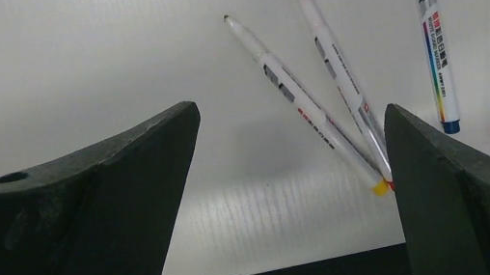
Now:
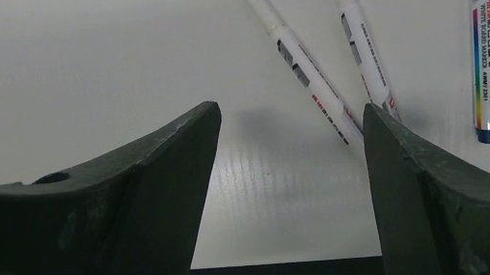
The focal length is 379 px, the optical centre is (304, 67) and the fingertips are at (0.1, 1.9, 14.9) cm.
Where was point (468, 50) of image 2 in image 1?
[423, 56]
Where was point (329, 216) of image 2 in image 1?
[325, 217]
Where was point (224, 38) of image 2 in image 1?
[217, 69]
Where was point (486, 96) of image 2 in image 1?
[444, 92]
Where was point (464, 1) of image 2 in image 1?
[415, 16]
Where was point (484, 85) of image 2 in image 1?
[441, 84]
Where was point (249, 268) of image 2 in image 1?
out of view
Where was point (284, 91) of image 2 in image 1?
[272, 108]
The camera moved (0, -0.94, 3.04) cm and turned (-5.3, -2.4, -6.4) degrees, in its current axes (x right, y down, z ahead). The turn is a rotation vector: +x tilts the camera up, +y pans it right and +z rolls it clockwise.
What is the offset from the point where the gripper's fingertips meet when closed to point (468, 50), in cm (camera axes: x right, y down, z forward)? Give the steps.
In image 1: (423, 56)
Lens distortion: small
With the camera's turn undone = (423, 56) rotated by (5.3, 2.4, 6.4) degrees = (444, 35)
Disparity in x = 444 − 468 = -24 px
Pixels from centre = 444 − 304 = 140 px
Depth = (focal length × move right − pixels from centre × move ahead) ÷ disparity = (379 × 0 − 140 × 3.04) ÷ (-24) = (0 − 425.6) ÷ (-24) = -425.6 ÷ (-24) = 17.7 cm
Right of the camera = (x − centre x) × depth ÷ focal length = (468 − 304) × 17.7 ÷ 379 = 7.7 cm
Down from the camera = (y − centre y) × depth ÷ focal length = (50 − 67) × 17.7 ÷ 379 = -0.8 cm
From the fingertips = (right, down, depth) − fingertips = (7.7, -0.8, 17.7) − (0.1, 1.9, 14.9) = (7.6, -2.7, 2.8) cm
Between the fingers? no
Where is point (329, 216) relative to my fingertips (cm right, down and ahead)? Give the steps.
In image 1: (325, 217)
Lens distortion: small
With the camera's turn undone = (325, 217) rotated by (5.3, 2.4, 6.4) degrees = (326, 180)
Disparity in y = 180 − 216 = -36 px
Pixels from centre = 180 − 67 = 113 px
Depth = (focal length × move down − pixels from centre × move ahead) ÷ disparity = (379 × (-0.94) − 113 × 3.04) ÷ (-36) = (-356.26 − 343.52) ÷ (-36) = -699.78 ÷ (-36) = 19.4 cm
Right of the camera = (x − centre x) × depth ÷ focal length = (329 − 304) × 19.4 ÷ 379 = 1.3 cm
Down from the camera = (y − centre y) × depth ÷ focal length = (216 − 67) × 19.4 ÷ 379 = 7.6 cm
From the fingertips = (right, down, depth) − fingertips = (1.3, 7.6, 19.4) − (0.1, 1.9, 14.9) = (1.2, 5.7, 4.5) cm
Between the fingers? no
